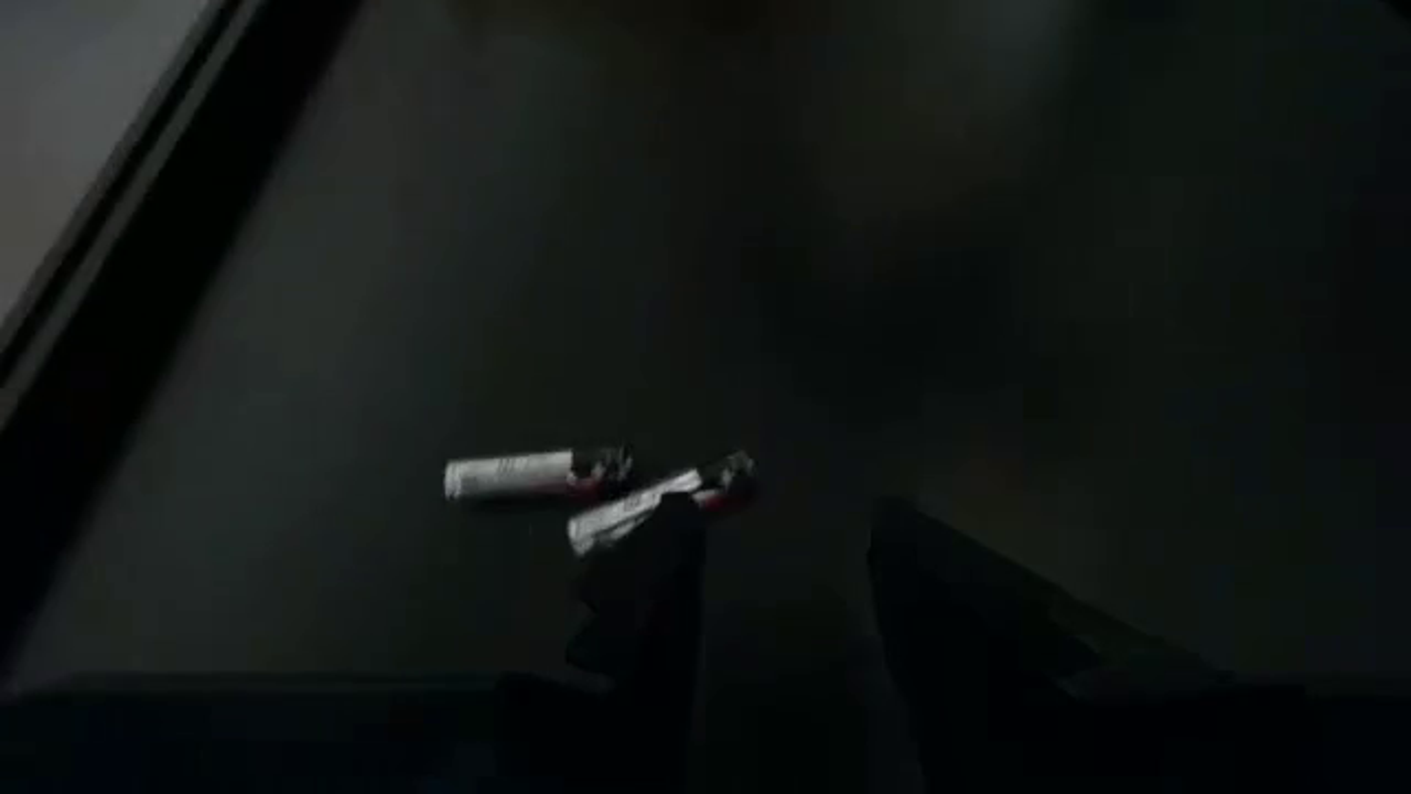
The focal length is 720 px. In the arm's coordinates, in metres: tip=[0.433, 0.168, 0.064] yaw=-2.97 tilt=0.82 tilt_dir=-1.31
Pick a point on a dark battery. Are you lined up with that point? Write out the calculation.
Dark battery: at (717, 484)
Spot straight below the gripper: (783, 600)
Gap right in the picture ≈ -0.015 m
Gap up in the picture ≈ 0.027 m
Picture right, in the arm's axes = (cos(yaw), sin(yaw)) = (cos(-2.97), sin(-2.97)) = (-0.985, -0.171)
Picture up, in the arm's axes = (-sin(yaw), cos(yaw)) = (0.171, -0.985)
Move = gap right × picture right + gap up × picture up = -0.015 × (-0.985, -0.171) + 0.027 × (0.171, -0.985) = (0.019, -0.024) m
New position = tip + move = (0.433, 0.168) + (0.019, -0.024) = (0.452, 0.144) m
Distance to move = √(0.019² + (-0.024)²) = 0.031 m
Lined up (within 0.02 m)? 0.031 ≥ 0.02, so no
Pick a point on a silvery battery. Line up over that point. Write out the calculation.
Silvery battery: at (569, 470)
Spot straight below the gripper: (783, 600)
Gap right in the picture ≈ -0.049 m
Gap up in the picture ≈ 0.030 m
Picture right, in the arm's axes = (cos(yaw), sin(yaw)) = (cos(-2.97), sin(-2.97)) = (-0.985, -0.171)
Picture up, in the arm's axes = (-sin(yaw), cos(yaw)) = (0.171, -0.985)
Move = gap right × picture right + gap up × picture up = -0.049 × (-0.985, -0.171) + 0.030 × (0.171, -0.985) = (0.053, -0.021) m
New position = tip + move = (0.433, 0.168) + (0.053, -0.021) = (0.486, 0.147) m
Distance to move = √(0.053² + (-0.021)²) = 0.057 m
Lined up before moving (within 0.02 m)? 0.057 ≥ 0.02, so no
